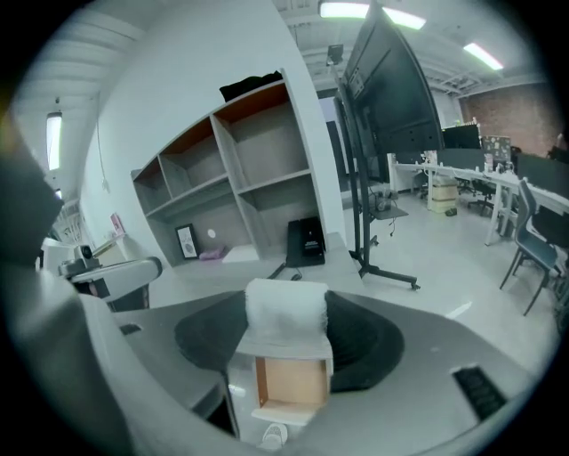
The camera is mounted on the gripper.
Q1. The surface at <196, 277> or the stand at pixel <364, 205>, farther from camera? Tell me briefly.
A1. The stand at pixel <364, 205>.

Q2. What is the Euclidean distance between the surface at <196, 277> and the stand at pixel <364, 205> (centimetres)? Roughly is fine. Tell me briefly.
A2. I'd say 109 cm.

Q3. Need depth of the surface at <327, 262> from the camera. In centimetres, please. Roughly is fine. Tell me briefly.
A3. About 41 cm from the camera.

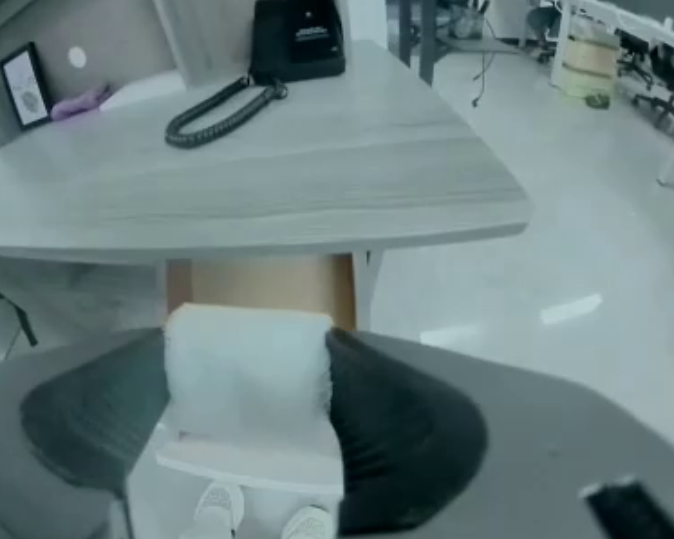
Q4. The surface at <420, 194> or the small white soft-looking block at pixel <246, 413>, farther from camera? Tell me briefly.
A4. The surface at <420, 194>.

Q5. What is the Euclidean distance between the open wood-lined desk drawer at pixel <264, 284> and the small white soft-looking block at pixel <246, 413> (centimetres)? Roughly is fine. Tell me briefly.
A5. I'd say 20 cm.

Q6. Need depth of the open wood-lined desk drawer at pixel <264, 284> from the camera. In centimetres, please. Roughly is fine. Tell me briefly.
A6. About 30 cm from the camera.

